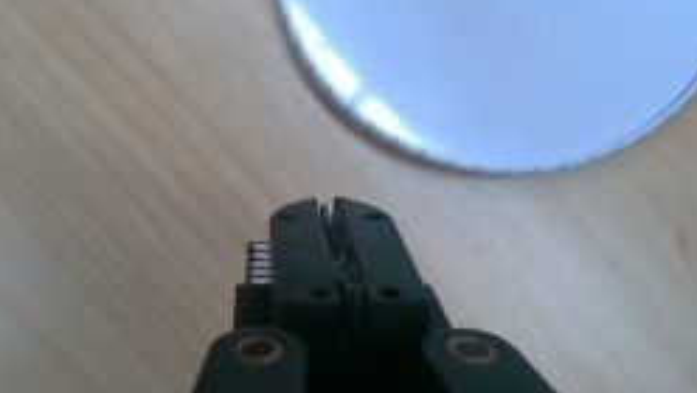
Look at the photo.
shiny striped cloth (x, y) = no shiny striped cloth in this image
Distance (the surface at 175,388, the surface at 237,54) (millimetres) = 127
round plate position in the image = 535,7
